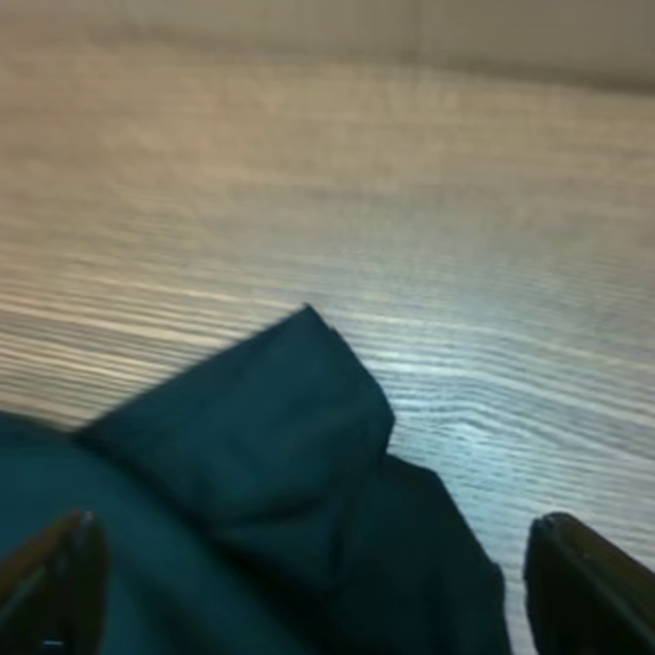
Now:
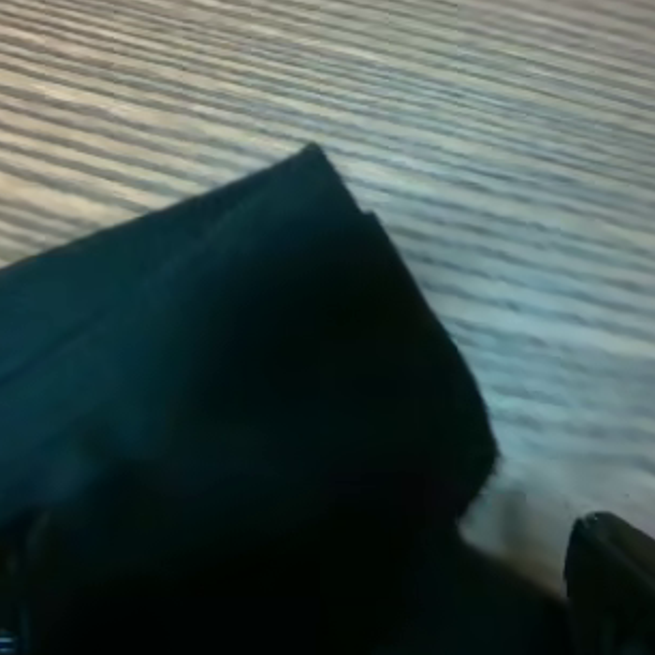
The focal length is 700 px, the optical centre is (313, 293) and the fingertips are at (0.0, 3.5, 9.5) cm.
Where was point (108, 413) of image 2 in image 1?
[230, 427]
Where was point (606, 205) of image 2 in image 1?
[434, 314]
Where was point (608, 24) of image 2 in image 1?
[427, 236]
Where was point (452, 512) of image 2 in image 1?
[382, 449]
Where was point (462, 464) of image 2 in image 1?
[382, 431]
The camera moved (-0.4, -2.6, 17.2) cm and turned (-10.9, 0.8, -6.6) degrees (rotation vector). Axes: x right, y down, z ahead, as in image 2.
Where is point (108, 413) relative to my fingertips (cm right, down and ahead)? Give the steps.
Match in image 1: (230, 427)
Lens distortion: small
With the camera's turn undone = (230, 427) rotated by (10.9, -0.8, 6.6) degrees = (214, 282)
Parallax in y = 282 - 413 = -131 px
Pixels from centre = 282 - 293 = -11 px
Depth = (focal length * move down - pixels from centre * move ahead) / parallax = (700 * (-2.6) - (-11) * 17.2) / (-131) = (-1820 - (-189.2)) / (-131) = -1630.8 / (-131) = 12.4 cm
Right of the camera = (x - centre x) * depth / focal length = (108 - 313) * 12.4 / 700 = -3.6 cm
Down from the camera = (y - centre y) * depth / focal length = (413 - 293) * 12.4 / 700 = 2.1 cm
Offset = (right, down, depth) - fingertips = (-3.6, 2.1, 12.4) - (0.0, 3.5, 9.5) = (-3.6, -1.4, 2.9) cm
Is that point where the fingertips would close? no
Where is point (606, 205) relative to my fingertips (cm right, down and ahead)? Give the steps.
Match in image 1: (434, 314)
Lens distortion: small
With the camera's turn undone = (434, 314) rotated by (10.9, -0.8, 6.6) degrees = (430, 194)
Parallax in x = 430 - 606 = -176 px
Pixels from centre = 430 - 313 = 117 px
Depth = (focal length * move right - pixels from centre * move ahead) / parallax = (700 * (-0.4) - 117 * 17.2) / (-176) = (-280 - 2012.4) / (-176) = -2292.4 / (-176) = 13.0 cm
Right of the camera = (x - centre x) * depth / focal length = (606 - 313) * 13.0 / 700 = 5.4 cm
Down from the camera = (y - centre y) * depth / focal length = (205 - 293) * 13.0 / 700 = -1.6 cm
Offset = (right, down, depth) - fingertips = (5.4, -1.6, 13.0) - (0.0, 3.5, 9.5) = (5.4, -5.1, 3.5) cm
Is that point where the fingertips would close? no
